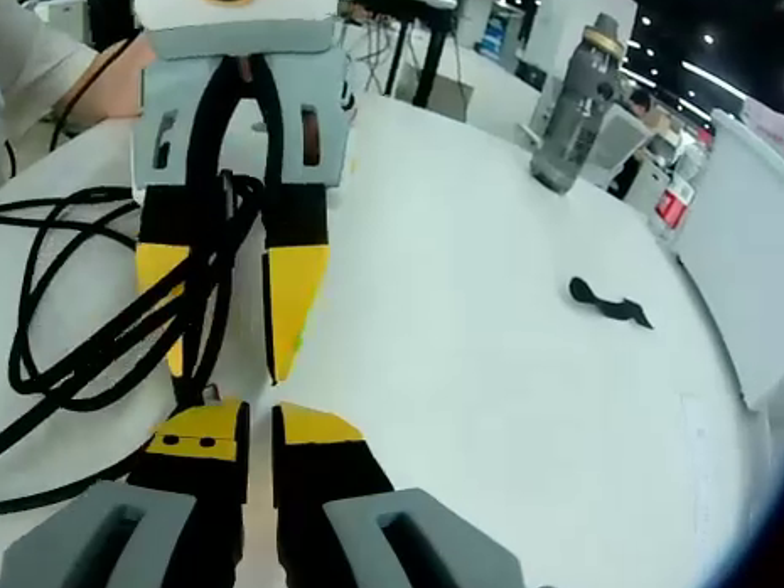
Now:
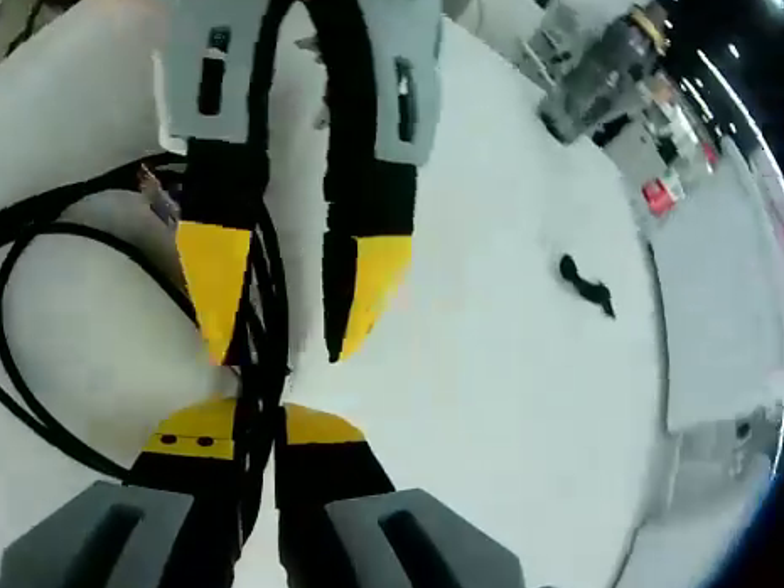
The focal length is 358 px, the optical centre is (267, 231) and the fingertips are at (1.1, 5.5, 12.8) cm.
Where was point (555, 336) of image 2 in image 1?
[584, 353]
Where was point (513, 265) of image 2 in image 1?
[516, 297]
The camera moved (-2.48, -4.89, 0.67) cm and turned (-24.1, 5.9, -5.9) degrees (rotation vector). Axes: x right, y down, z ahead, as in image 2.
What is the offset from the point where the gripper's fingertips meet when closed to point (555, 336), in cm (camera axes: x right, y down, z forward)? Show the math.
In image 1: (584, 353)
Lens distortion: too large to triangulate
Estimated depth ≈ 18.6 cm
Right of the camera ≈ 20.5 cm
Down from the camera ≈ 7.5 cm
From the fingertips = (right, down, depth) - fingertips = (20.5, 7.5, 18.6) - (1.1, 5.5, 12.8) = (19.4, 2.0, 5.8) cm
Between the fingers? no
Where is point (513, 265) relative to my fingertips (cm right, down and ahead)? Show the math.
In image 1: (516, 297)
Lens distortion: too large to triangulate
Estimated depth ≈ 19.9 cm
Right of the camera ≈ 16.5 cm
Down from the camera ≈ 2.3 cm
From the fingertips = (right, down, depth) - fingertips = (16.5, 2.3, 19.9) - (1.1, 5.5, 12.8) = (15.4, -3.2, 7.1) cm
Between the fingers? no
